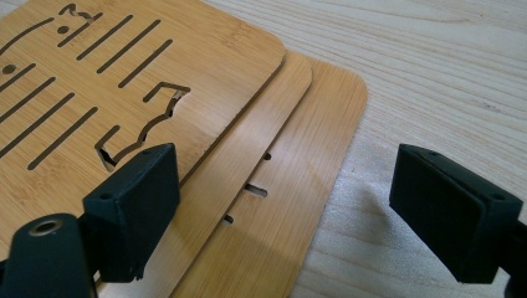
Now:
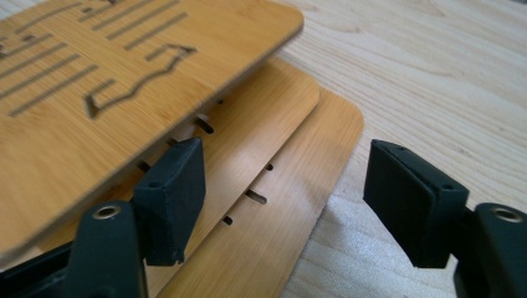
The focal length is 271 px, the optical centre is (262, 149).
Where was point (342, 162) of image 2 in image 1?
[347, 139]
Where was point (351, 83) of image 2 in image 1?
[350, 50]
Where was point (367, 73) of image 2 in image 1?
[367, 36]
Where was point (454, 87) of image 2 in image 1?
[472, 34]
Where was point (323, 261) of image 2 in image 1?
[337, 250]
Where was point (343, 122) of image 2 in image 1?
[344, 95]
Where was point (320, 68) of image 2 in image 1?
[313, 39]
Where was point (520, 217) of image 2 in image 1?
on the gripper
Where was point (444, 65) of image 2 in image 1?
[458, 10]
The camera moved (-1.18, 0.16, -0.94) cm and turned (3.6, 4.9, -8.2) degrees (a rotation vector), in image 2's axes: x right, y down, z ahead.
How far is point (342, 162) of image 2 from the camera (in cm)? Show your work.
In image 1: (347, 139)
Lens distortion: small
With the camera's turn undone = (347, 139) rotated by (-3.6, -4.9, 8.2) degrees = (322, 166)
Parallax in x = 322 − 342 = -20 px
Pixels from centre = 322 − 262 = 60 px
Depth = (focal length × move right − pixels from centre × move ahead) ÷ parallax = (271 × (-1.18) − 60 × (-0.94)) ÷ (-20) = (-319.78 − (-56.4)) ÷ (-20) = -263.38 ÷ (-20) = 13.2 cm
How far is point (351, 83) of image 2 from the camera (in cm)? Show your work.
In image 1: (350, 50)
Lens distortion: small
With the camera's turn undone = (350, 50) rotated by (-3.6, -4.9, 8.2) degrees = (335, 82)
Parallax in x = 335 − 351 = -16 px
Pixels from centre = 335 − 262 = 73 px
Depth = (focal length × move right − pixels from centre × move ahead) ÷ parallax = (271 × (-1.18) − 73 × (-0.94)) ÷ (-16) = (-319.78 − (-68.62)) ÷ (-16) = -251.16 ÷ (-16) = 15.7 cm
